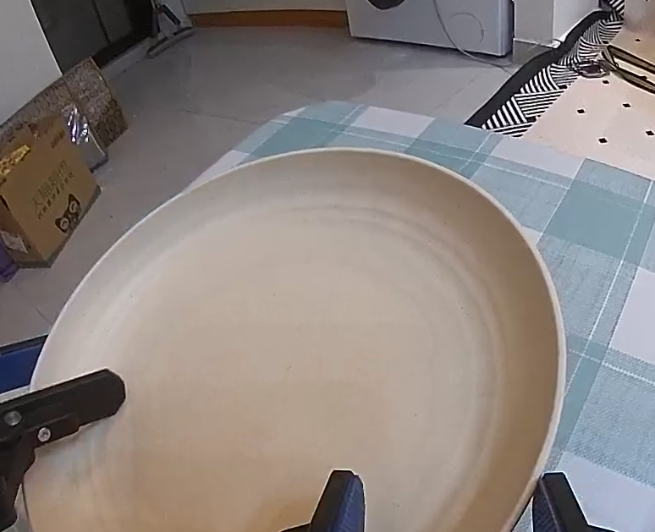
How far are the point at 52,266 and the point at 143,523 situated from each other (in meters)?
1.386

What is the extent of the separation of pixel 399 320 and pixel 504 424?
0.174 feet

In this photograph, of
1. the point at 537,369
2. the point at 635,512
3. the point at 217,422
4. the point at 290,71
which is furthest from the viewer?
the point at 290,71

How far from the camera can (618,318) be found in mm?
284

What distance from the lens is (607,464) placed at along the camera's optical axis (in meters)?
0.224

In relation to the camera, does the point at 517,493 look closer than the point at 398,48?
Yes

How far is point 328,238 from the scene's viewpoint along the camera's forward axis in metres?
0.202

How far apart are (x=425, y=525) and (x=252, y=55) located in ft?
6.967

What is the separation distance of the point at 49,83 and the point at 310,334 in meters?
1.834

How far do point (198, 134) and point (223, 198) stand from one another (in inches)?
59.05

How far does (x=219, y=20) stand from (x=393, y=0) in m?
1.353

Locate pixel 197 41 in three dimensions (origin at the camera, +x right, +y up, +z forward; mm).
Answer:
(-684, 1116, 2360)

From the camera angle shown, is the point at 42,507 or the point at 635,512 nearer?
the point at 42,507

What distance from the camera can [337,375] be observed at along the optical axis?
0.556 feet

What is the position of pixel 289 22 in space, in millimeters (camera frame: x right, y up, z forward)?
(-214, 1083, 2131)

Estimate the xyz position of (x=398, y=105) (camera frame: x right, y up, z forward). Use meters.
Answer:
(0.182, 0.462, 1.428)

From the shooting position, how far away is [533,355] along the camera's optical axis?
5.44 inches

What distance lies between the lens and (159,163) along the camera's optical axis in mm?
1547

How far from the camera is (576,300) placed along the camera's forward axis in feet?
0.987

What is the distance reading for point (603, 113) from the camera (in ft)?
3.950

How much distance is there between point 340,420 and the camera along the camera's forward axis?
0.522 feet

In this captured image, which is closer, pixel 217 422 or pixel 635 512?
pixel 217 422

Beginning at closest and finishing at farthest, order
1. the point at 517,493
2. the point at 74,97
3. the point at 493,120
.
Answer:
1. the point at 517,493
2. the point at 493,120
3. the point at 74,97
